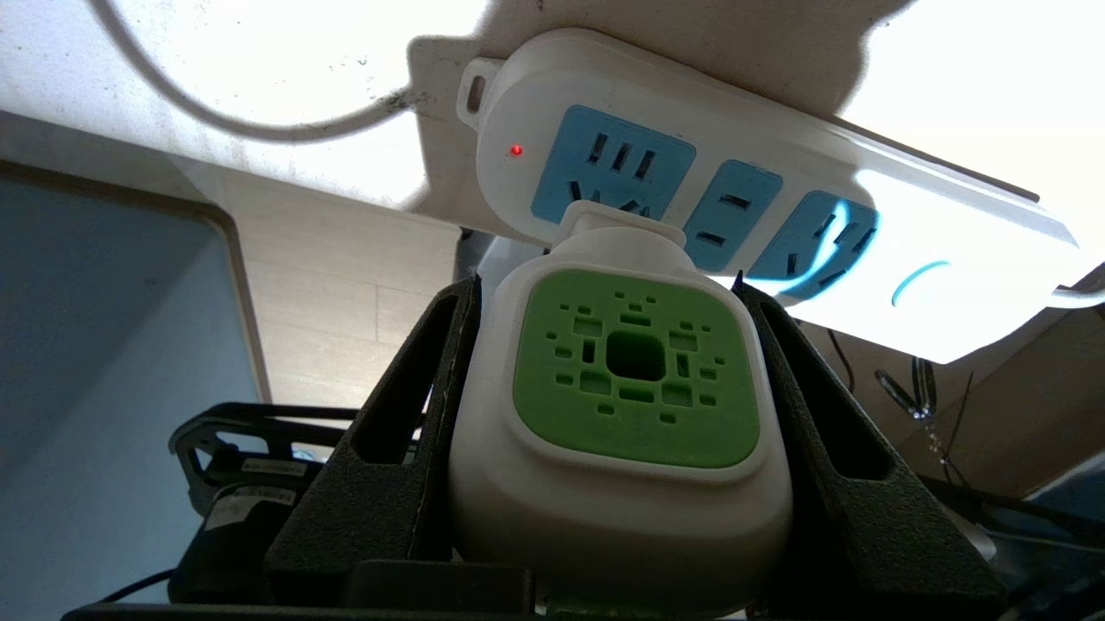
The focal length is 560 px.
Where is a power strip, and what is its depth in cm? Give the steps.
Pixel: (903, 253)
Edge pixels: (458, 102), (1055, 286)
Apparent size = √((1055 − 458)² + (286 − 102)²) = 625 px
Physical size ≈ 17.8 cm
Depth = focal length × physical size / apparent size = 560 × 17.8 / 625 = 15.9 cm
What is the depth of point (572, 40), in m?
0.133
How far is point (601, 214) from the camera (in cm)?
12.4
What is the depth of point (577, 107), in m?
0.130
